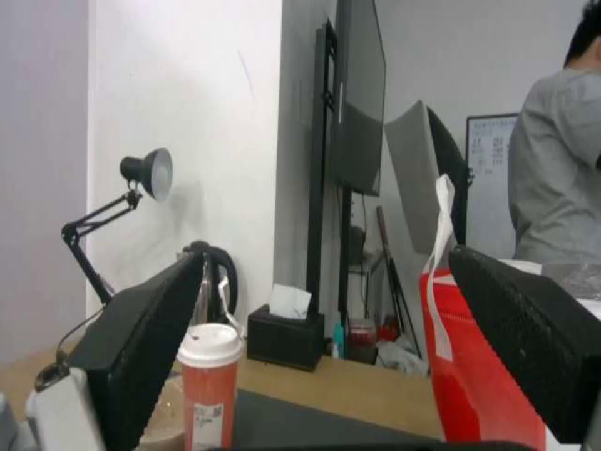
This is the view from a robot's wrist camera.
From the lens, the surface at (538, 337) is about 0.081 metres away.
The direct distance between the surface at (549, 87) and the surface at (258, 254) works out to 1.089 metres.
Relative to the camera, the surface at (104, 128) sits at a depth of 1.217 metres.
